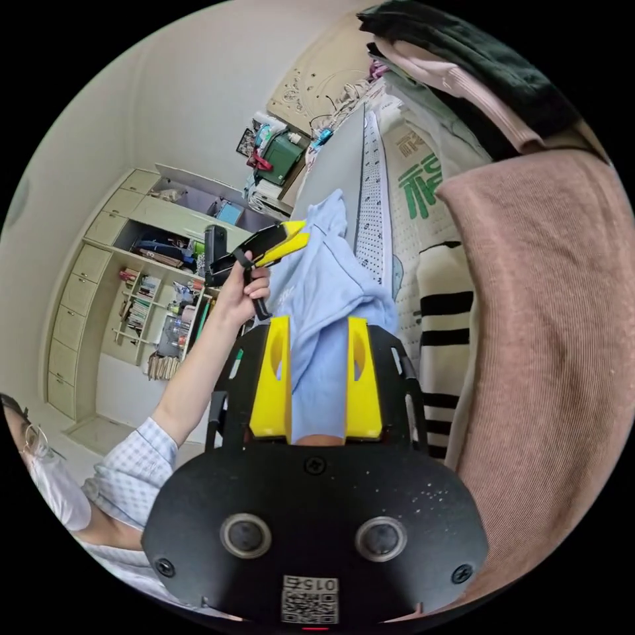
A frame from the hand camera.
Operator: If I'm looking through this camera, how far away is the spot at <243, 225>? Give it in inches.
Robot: 83.3 in
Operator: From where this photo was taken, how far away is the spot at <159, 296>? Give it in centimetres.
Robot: 183.2 cm
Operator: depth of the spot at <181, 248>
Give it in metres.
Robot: 1.673 m
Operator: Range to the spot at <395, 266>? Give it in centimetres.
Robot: 19.5 cm
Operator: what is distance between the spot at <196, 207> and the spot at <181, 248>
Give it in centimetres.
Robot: 63.9 cm
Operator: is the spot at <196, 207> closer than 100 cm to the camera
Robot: no
